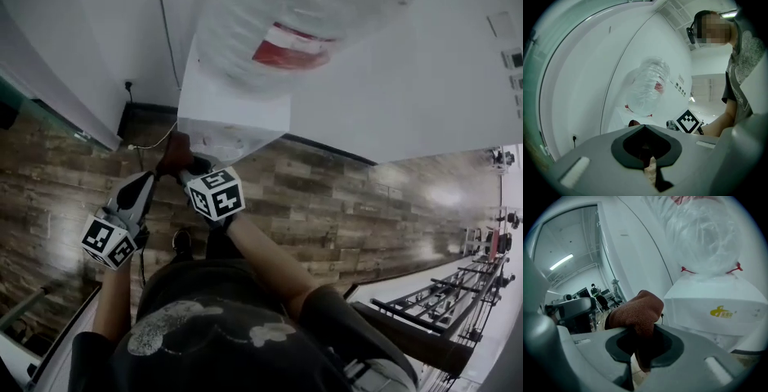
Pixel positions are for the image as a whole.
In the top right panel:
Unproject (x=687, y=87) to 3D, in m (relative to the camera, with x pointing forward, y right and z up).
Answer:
(1.196, 1.009, 0.231)

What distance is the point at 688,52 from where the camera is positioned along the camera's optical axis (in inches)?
50.88

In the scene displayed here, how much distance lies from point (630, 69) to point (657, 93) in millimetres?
358

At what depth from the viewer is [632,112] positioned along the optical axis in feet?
1.226

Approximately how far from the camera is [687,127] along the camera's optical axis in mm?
123

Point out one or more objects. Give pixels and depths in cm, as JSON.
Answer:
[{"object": "bottle", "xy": [648, 87], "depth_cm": 33.9}]

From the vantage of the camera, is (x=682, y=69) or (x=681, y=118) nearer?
(x=681, y=118)

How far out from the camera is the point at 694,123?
0.407 ft

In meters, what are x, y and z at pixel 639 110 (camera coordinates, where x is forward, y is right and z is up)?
(0.354, -0.033, -0.086)

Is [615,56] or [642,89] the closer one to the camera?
[642,89]

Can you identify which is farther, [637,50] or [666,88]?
[666,88]

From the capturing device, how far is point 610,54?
1.269 ft

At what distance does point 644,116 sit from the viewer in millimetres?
384

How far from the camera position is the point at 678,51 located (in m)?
0.930

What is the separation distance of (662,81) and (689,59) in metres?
1.744

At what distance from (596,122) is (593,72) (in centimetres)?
43.2

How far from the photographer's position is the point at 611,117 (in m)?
0.449

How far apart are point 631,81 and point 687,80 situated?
1334 mm
